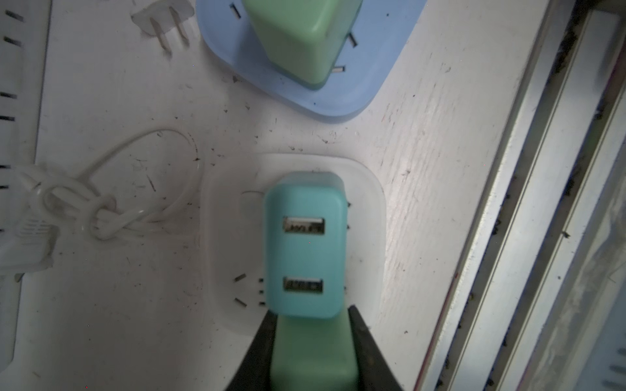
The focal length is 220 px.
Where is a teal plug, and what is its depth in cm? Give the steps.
Location: (305, 210)
Opposite edges: (264, 244), (345, 245)
Apparent span = sqrt((345 - 264)^2 + (245 - 244)^2) = 81 px
Physical span ≈ 2.6 cm
Depth = focal length * physical span / apparent span = 220 * 2.6 / 81 = 7.1 cm
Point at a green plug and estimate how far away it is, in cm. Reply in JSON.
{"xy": [301, 29], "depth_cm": 5.8}
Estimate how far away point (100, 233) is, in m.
0.146
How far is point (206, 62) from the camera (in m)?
0.135
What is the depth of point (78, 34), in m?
0.139
